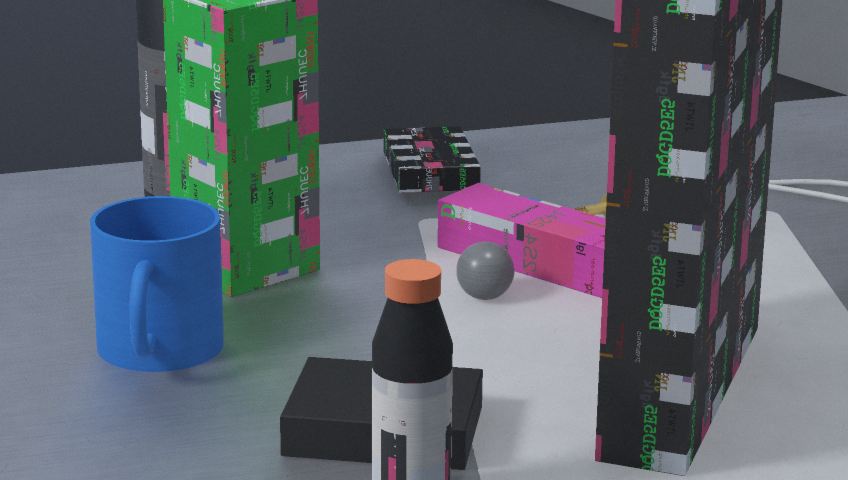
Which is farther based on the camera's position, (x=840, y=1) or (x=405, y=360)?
(x=840, y=1)

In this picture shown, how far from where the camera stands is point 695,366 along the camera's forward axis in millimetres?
1150

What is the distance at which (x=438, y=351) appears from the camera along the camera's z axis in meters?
1.09

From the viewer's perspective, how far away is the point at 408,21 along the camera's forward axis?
5.49 metres

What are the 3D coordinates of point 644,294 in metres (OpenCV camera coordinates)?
(0.122, 0.030, 1.135)

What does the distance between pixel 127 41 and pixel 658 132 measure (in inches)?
169.24

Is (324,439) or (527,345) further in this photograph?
(527,345)

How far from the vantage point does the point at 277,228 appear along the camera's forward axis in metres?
1.41

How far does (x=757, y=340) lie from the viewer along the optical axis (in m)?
1.34

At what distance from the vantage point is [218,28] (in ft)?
4.39

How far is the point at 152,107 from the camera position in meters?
1.45

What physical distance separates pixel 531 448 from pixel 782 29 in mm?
3971

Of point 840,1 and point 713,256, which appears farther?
point 840,1

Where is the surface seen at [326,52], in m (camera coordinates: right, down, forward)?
(-0.248, -0.476, 5.205)

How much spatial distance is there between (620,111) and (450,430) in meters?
0.20

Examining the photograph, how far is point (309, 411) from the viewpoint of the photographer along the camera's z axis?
46.46 inches

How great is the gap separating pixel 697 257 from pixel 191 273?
33.4cm
